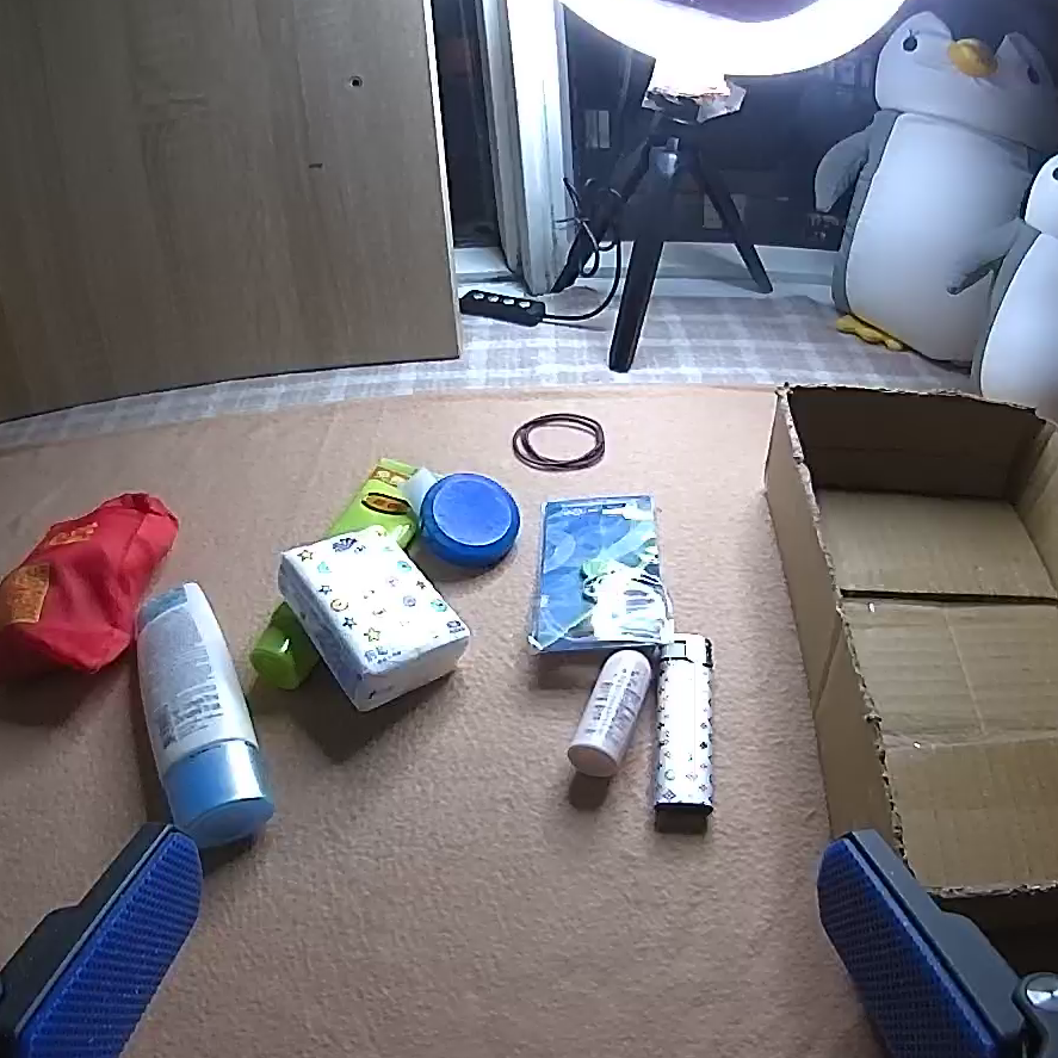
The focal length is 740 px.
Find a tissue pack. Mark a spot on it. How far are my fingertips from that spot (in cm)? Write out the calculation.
Where the fingertips would meet: pixel (511, 820), depth: about 12.9 cm
Tissue pack: pixel (372, 622), depth: about 29.2 cm
Ahead = object depth - fingertip depth = 29.2 - 12.9 = 16.3 cm
Right of the fingertips: about -5.4 cm
Down from the fingertips: about -3.5 cm
Straight-line distance = sqrt(ahead^2 + right^2 + down^2) = sqrt(16.3^2 + (-5.4)^2 + (-3.5)^2) = 17.5 cm
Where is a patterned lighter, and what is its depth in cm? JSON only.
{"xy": [685, 735], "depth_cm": 27.8}
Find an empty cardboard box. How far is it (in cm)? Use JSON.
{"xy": [992, 651], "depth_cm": 29.3}
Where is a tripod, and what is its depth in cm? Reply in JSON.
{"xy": [669, 166], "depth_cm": 41.0}
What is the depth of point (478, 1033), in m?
0.221
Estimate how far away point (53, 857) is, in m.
0.270
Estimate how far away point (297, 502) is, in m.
0.405
